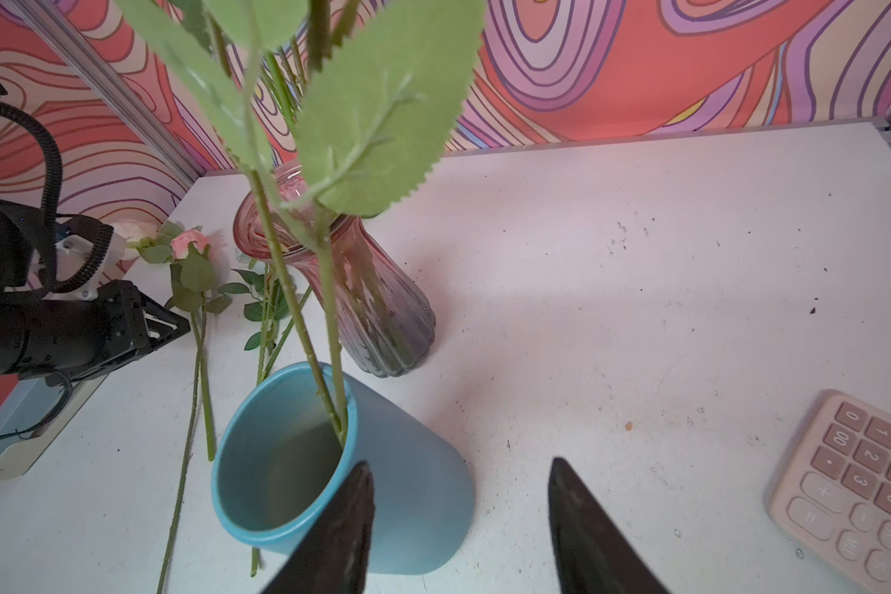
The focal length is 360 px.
If the wrist camera were rolled a full turn about its viewing axis before the shot, which side of the calculator located at (878,494) would the blue vase located at (281,467) appear on, left or right?
left

Seen from the camera, is the motion right or left when the hand shifts sideways from where the calculator located at (878,494) is to where the blue vase located at (281,467) is?
left

